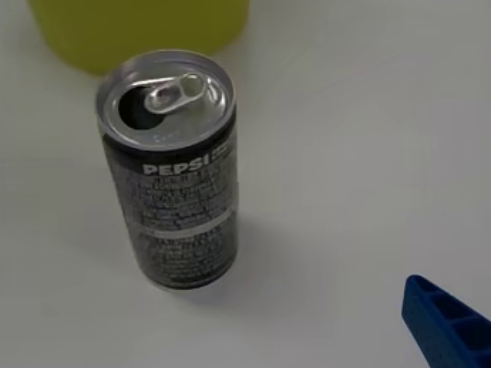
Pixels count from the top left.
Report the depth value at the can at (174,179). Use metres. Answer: about 0.202 m
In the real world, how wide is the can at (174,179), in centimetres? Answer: about 4.9 cm
